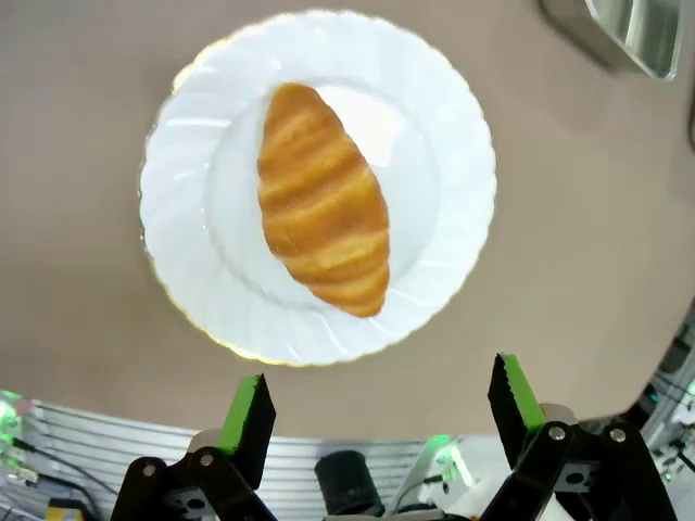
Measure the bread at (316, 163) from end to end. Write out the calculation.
Physical size ~ 12.7 cm
Endpoints: (305, 86), (338, 307)
Size in pixels = sqrt((338 - 305)**2 + (307 - 86)**2) = 223 px
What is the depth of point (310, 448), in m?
0.542
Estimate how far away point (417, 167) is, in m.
0.239
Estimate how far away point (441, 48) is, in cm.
21.7
